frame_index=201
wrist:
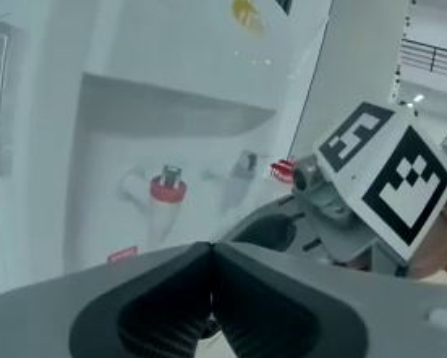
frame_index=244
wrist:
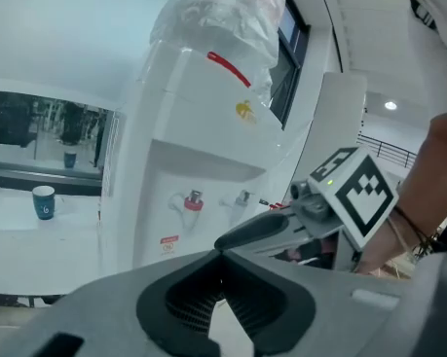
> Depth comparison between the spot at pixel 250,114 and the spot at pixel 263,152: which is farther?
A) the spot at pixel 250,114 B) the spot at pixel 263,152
B
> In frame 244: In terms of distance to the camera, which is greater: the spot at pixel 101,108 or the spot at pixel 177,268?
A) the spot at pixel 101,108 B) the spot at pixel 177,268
A
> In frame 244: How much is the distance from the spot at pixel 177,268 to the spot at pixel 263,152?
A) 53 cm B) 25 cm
B
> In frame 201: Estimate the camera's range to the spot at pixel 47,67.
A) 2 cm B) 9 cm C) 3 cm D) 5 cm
B
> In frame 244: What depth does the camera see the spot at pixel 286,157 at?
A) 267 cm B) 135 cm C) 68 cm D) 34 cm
B
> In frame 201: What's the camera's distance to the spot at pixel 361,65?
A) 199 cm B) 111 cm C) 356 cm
B
